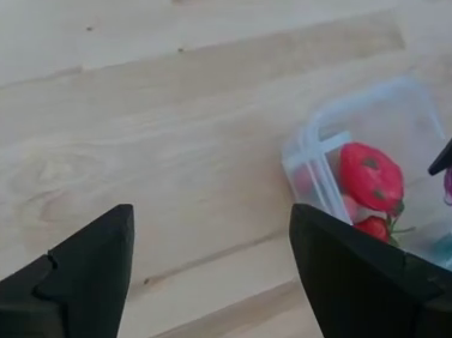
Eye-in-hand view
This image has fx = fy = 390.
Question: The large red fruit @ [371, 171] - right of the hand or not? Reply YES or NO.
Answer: YES

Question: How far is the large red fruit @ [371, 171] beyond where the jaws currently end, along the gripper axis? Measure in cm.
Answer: 22.2

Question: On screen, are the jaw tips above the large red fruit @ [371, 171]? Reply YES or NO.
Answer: NO

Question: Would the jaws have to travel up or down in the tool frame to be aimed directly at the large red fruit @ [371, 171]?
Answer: down

